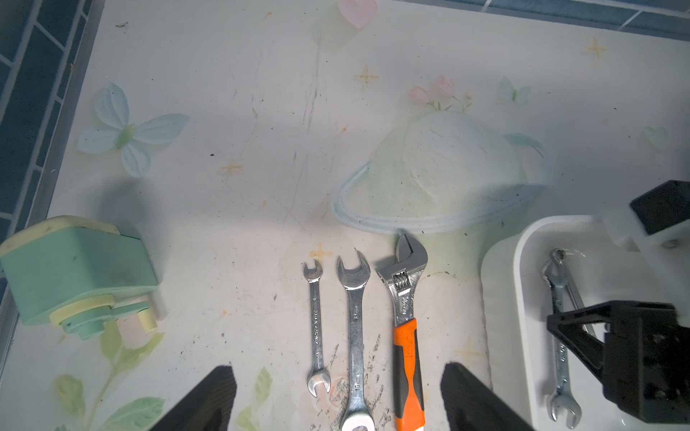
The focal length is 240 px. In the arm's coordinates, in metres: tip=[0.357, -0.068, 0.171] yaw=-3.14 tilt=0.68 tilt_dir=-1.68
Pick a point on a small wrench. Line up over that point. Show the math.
Small wrench: pixel (561, 400)
Going straight down, the gripper lands at: (324, 314)
Error right in the image ≈ 0.245 m
Error up in the image ≈ -0.079 m
Image right, in the arm's axes = (cos(yaw), sin(yaw)) = (cos(-3.14), sin(-3.14)) = (-1.000, -0.002)
Image up, in the arm's axes = (-sin(yaw), cos(yaw)) = (0.002, -1.000)
Move = error right · image right + error up · image up = 0.245 · (-1.000, -0.002) + (-0.079) · (0.002, -1.000) = (-0.245, 0.079) m
New position = tip + move = (0.357, -0.068) + (-0.245, 0.079) = (0.112, 0.011) m
Distance to move = √((-0.245)² + 0.079²) = 0.257 m
Lined up to begin with (within 0.02 m)? 0.257 ≥ 0.02, so no
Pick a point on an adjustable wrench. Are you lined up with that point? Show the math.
Adjustable wrench: pixel (401, 276)
Going straight down, the gripper lands at: (324, 314)
Error right in the image ≈ 0.080 m
Error up in the image ≈ 0.037 m
Image right, in the arm's axes = (cos(yaw), sin(yaw)) = (cos(-3.14), sin(-3.14)) = (-1.000, -0.002)
Image up, in the arm's axes = (-sin(yaw), cos(yaw)) = (0.002, -1.000)
Move = error right · image right + error up · image up = 0.080 · (-1.000, -0.002) + 0.037 · (0.002, -1.000) = (-0.080, -0.037) m
New position = tip + move = (0.357, -0.068) + (-0.080, -0.037) = (0.277, -0.105) m
Distance to move = √((-0.080)² + (-0.037)²) = 0.088 m
Lined up (within 0.02 m)? 0.088 ≥ 0.02, so no
